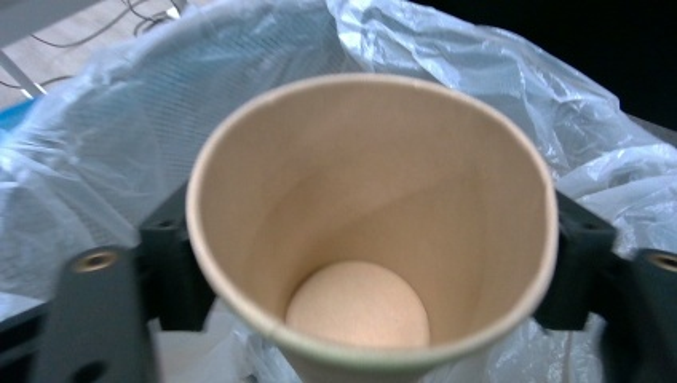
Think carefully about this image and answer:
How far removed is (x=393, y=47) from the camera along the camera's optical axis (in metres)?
0.165

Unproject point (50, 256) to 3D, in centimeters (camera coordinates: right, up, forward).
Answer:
(-10.9, -2.4, 13.0)

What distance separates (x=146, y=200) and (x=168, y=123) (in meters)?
0.042

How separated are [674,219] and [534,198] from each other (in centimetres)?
6.5

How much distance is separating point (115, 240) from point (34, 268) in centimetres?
3.9

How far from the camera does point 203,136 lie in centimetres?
20.4

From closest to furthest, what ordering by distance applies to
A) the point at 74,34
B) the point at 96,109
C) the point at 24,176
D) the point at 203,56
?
the point at 24,176 → the point at 96,109 → the point at 203,56 → the point at 74,34

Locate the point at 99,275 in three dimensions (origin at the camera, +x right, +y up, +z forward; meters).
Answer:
(-0.046, -0.016, 0.066)

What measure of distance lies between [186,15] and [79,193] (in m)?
0.097

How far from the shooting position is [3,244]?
0.116 meters

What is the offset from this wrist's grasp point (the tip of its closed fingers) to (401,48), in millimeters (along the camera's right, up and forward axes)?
(20, 70, 52)

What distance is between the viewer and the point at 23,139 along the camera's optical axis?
13.2 cm

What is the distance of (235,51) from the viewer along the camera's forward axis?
7.25 inches

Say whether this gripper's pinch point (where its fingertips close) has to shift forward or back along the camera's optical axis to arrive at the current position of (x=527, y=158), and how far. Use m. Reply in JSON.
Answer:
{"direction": "back", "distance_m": 0.031}

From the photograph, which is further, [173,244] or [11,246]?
[11,246]

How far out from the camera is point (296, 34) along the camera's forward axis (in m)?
0.186

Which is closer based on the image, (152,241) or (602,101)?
(152,241)

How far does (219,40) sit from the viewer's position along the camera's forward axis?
0.581ft

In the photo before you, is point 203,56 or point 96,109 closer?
point 96,109

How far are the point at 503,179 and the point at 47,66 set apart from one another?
2155mm

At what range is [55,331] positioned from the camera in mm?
55

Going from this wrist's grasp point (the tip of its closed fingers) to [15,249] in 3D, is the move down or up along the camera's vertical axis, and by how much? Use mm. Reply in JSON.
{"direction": "down", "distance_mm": 18}

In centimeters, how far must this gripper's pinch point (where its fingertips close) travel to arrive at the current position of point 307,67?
11.8

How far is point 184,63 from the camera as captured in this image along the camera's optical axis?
17.3cm

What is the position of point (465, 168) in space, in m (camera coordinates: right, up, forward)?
(0.037, 0.007, 0.100)

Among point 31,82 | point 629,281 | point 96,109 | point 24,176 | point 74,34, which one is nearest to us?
point 629,281

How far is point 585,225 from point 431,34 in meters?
0.118
